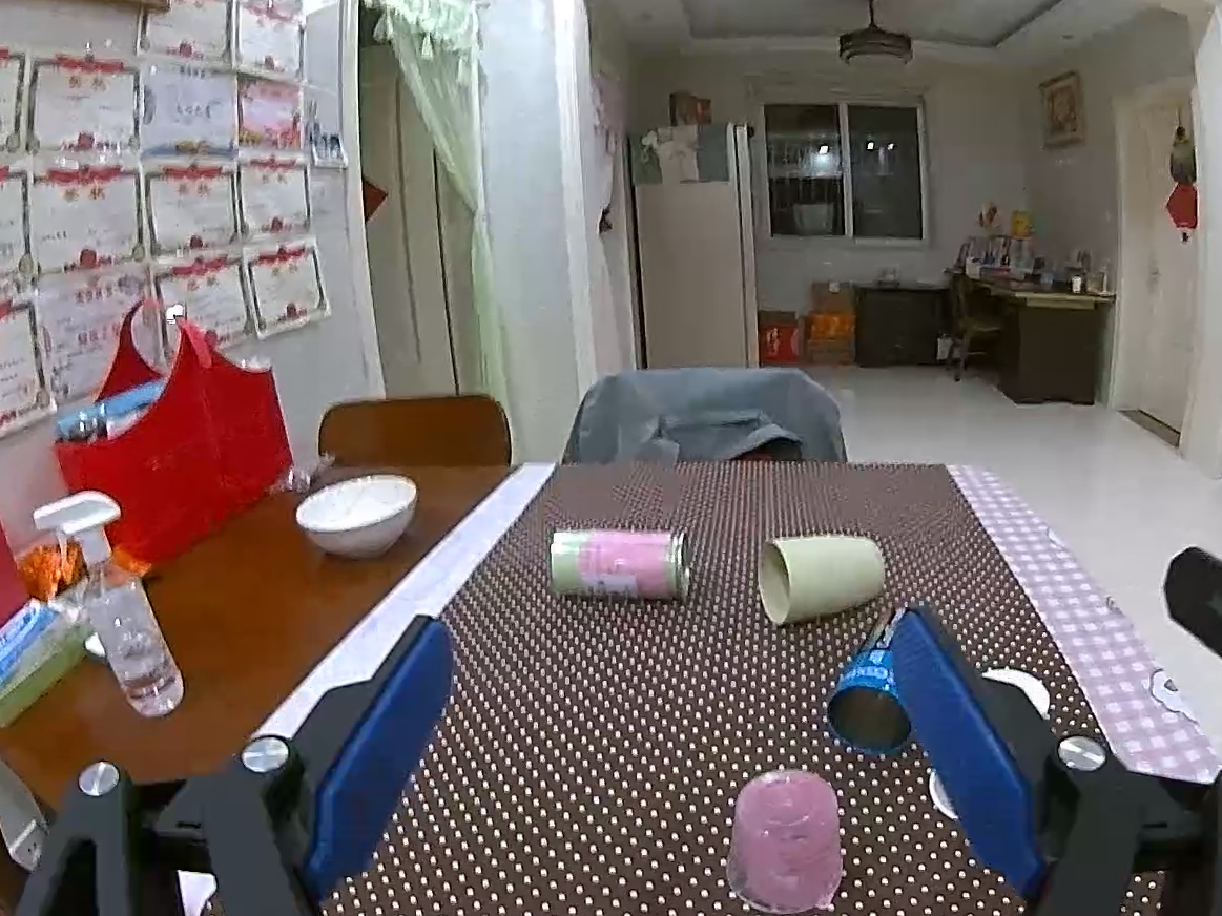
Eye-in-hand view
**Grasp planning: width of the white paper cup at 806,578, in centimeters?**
7.1

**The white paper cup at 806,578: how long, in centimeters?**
12.1

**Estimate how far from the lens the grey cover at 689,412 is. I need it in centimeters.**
121.3

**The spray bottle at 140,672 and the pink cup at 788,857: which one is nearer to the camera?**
pink cup

